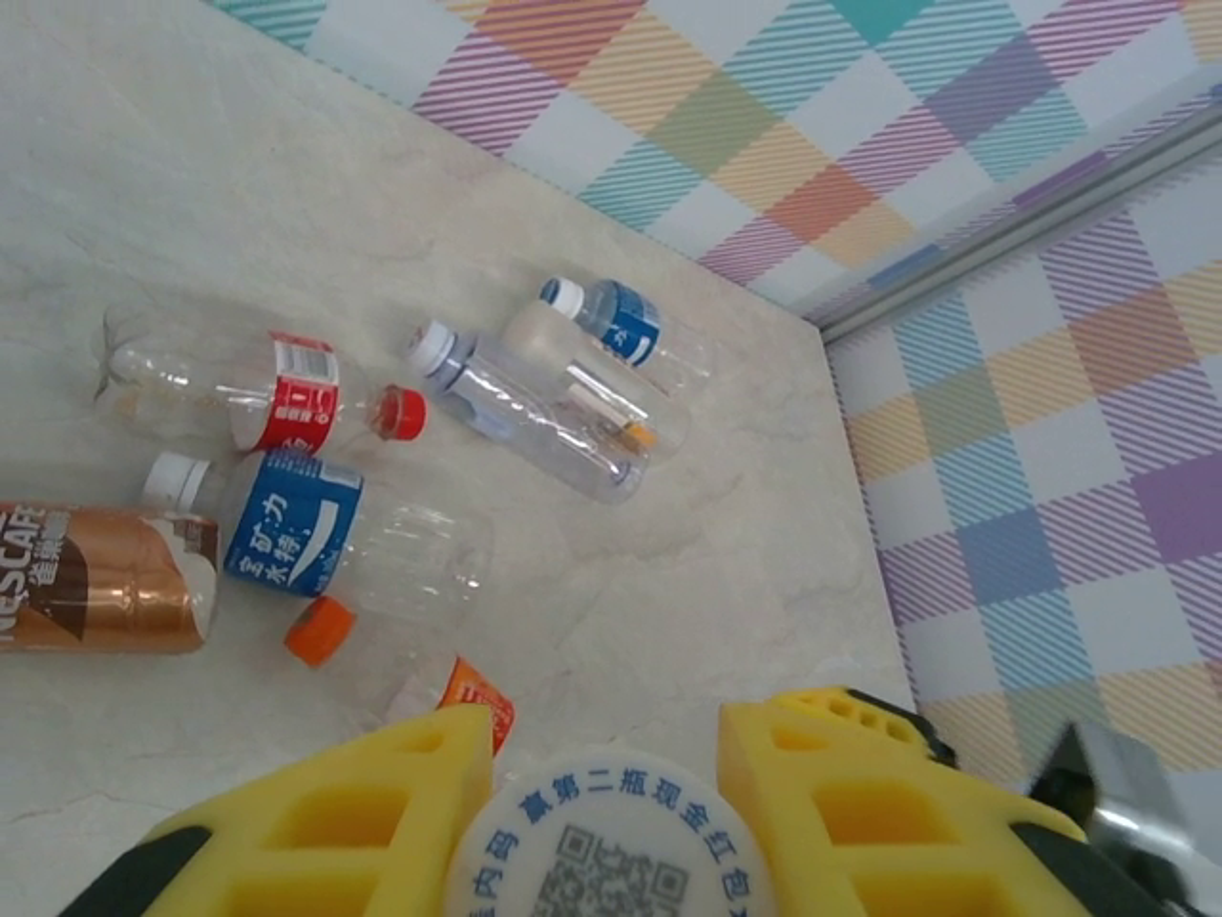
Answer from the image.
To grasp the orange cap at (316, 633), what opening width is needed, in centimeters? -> 3.0 centimeters
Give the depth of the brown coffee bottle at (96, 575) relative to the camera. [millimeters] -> 274 millimeters
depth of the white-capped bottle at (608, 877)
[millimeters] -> 63 millimeters
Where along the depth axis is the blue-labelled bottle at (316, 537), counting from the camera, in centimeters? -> 34.0 centimeters
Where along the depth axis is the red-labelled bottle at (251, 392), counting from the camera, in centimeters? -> 34.6 centimeters
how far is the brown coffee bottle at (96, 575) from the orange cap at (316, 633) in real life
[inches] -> 3.8 inches
